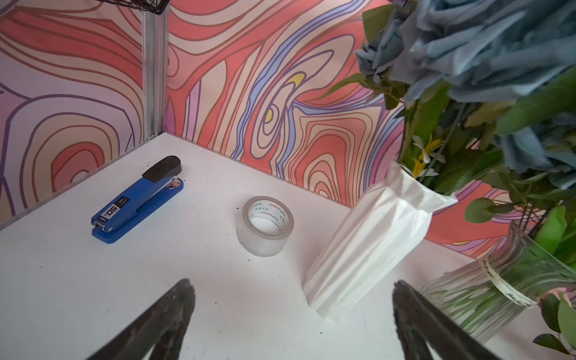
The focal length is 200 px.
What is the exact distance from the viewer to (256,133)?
1.722 feet

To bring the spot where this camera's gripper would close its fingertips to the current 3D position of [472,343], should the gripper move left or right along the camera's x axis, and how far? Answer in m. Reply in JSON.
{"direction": "right", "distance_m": 0.054}

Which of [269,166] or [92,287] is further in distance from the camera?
[269,166]

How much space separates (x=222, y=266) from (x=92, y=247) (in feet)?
0.55

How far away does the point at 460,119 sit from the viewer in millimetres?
169

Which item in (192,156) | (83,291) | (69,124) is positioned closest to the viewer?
(83,291)

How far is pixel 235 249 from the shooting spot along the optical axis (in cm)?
34.0

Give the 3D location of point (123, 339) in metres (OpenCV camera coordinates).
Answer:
(-0.054, 0.049, 0.065)

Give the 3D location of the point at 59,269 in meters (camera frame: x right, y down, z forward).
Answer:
(-0.271, 0.102, 0.237)

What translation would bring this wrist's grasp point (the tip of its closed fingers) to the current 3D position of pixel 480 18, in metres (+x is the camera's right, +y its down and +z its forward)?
(0.097, -0.126, 0.007)

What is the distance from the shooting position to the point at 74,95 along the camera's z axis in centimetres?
31.9

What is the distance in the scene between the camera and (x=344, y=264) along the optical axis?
9.51 inches

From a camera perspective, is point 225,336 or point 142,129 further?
point 142,129

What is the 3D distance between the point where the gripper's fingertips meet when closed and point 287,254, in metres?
0.29

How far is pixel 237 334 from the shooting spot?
0.832 ft

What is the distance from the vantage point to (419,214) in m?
0.19

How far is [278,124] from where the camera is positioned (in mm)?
510

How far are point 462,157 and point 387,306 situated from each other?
30.4 cm

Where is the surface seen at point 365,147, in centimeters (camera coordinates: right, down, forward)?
(19.7, -7.2, 52.2)

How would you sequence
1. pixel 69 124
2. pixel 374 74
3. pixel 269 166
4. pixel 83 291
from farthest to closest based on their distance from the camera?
pixel 269 166
pixel 69 124
pixel 83 291
pixel 374 74

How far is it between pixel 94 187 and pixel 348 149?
1.704 ft

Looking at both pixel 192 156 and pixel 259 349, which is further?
pixel 192 156

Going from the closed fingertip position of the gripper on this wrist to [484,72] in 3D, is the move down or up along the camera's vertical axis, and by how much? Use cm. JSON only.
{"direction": "up", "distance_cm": 10.2}

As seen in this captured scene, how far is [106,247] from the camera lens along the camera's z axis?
0.890 feet

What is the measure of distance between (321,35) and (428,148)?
34.4 centimetres

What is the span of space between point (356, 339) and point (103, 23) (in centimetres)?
61.5

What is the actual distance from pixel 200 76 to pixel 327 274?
47.4cm
